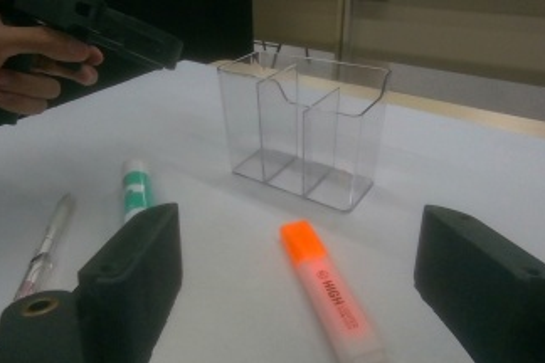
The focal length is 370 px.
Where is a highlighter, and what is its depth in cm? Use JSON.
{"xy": [354, 338], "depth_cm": 19.5}
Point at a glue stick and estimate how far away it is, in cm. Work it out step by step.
Position in the image: (138, 195)
Endpoints: (123, 191), (149, 189)
Span in the image = √((149 - 123)² + (191 - 189)²) = 26 px
Actual span ≈ 2.2 cm
Distance = focal length × actual span / span in the image = 370 × 2.2 / 26 = 31.3 cm
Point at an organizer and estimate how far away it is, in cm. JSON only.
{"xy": [312, 131], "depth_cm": 27.6}
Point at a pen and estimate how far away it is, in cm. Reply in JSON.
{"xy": [39, 271], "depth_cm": 25.9}
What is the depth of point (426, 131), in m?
0.410
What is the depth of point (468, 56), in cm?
148.6
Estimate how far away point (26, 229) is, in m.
0.308
